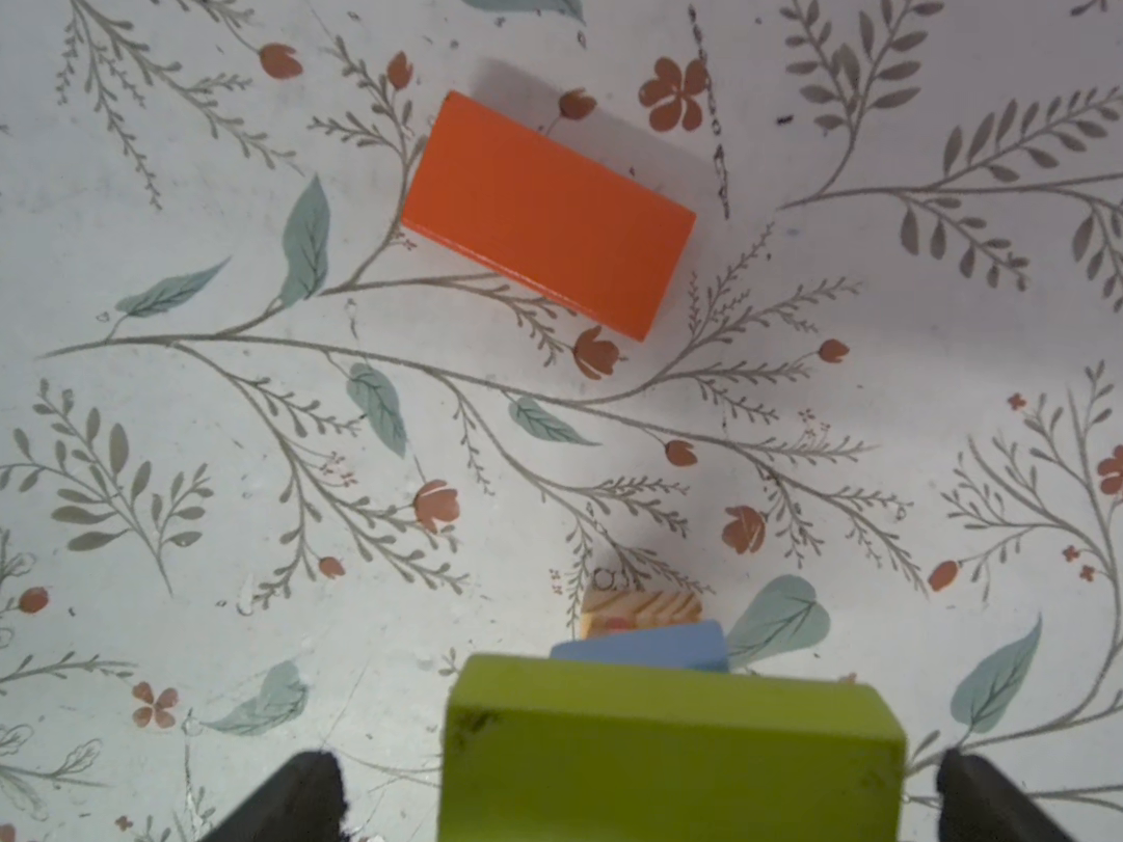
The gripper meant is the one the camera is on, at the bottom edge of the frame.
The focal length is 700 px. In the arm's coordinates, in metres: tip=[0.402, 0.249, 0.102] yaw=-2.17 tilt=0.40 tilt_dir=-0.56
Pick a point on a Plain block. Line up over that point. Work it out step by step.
Plain block: pixel (659, 807)
Where the gripper would land: (633, 796)
Gap right in the picture ≈ 0.003 m
Gap up in the picture ≈ 0.002 m
Picture right, in the arm's axes = (cos(yaw), sin(yaw)) = (cos(-2.17), sin(-2.17)) = (-0.564, -0.826)
Picture up, in the arm's axes = (-sin(yaw), cos(yaw)) = (0.826, -0.564)
Move = gap right × picture right + gap up × picture up = 0.003 × (-0.564, -0.826) + 0.002 × (0.826, -0.564) = (0.000, -0.004) m
New position = tip + move = (0.402, 0.249) + (0.000, -0.004) = (0.402, 0.245) m
Distance to move = √(0.000² + (-0.004)²) = 0.004 m
Lined up before moving (within 0.02 m)? 0.004 < 0.02, so yes
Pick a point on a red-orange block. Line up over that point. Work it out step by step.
Red-orange block: pixel (540, 214)
Where the gripper would land: (633, 796)
Gap right in the picture ≈ -0.021 m
Gap up in the picture ≈ 0.085 m
Picture right, in the arm's axes = (cos(yaw), sin(yaw)) = (cos(-2.17), sin(-2.17)) = (-0.564, -0.826)
Picture up, in the arm's axes = (-sin(yaw), cos(yaw)) = (0.826, -0.564)
Move = gap right × picture right + gap up × picture up = -0.021 × (-0.564, -0.826) + 0.085 × (0.826, -0.564) = (0.082, -0.031) m
New position = tip + move = (0.402, 0.249) + (0.082, -0.031) = (0.484, 0.218) m
Distance to move = √(0.082² + (-0.031)²) = 0.088 m
Lined up before moving (within 0.02 m)? 0.088 ≥ 0.02, so no
